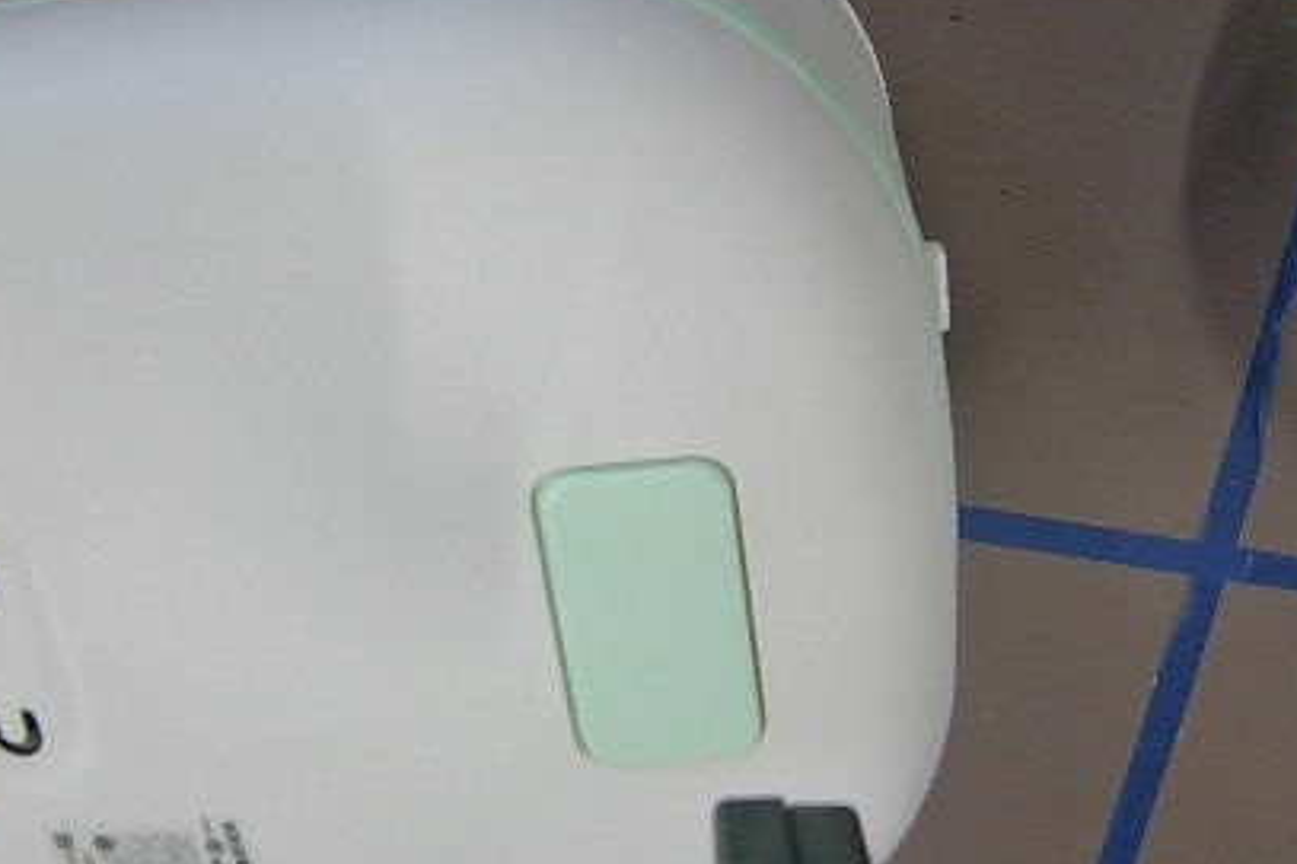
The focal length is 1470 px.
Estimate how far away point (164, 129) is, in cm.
17.5
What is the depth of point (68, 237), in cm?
17.8
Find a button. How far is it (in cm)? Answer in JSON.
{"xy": [645, 569], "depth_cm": 18.7}
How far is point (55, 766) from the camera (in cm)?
21.0
